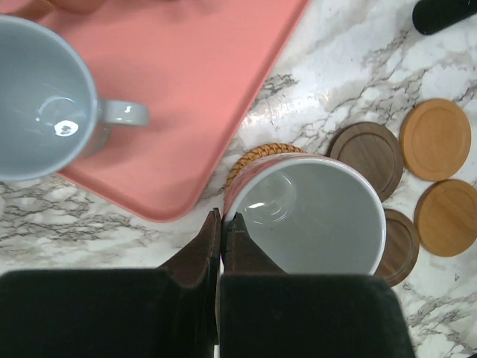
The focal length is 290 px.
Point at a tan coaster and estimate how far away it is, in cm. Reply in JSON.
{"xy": [436, 136], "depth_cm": 31.6}
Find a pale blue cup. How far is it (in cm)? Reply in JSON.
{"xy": [55, 121], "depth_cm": 22.5}
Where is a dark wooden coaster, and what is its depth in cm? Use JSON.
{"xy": [365, 145], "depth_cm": 29.9}
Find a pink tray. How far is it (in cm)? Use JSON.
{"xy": [194, 60], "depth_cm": 26.1}
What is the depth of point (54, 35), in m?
0.152
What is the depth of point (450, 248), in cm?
33.4
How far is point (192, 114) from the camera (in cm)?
26.5
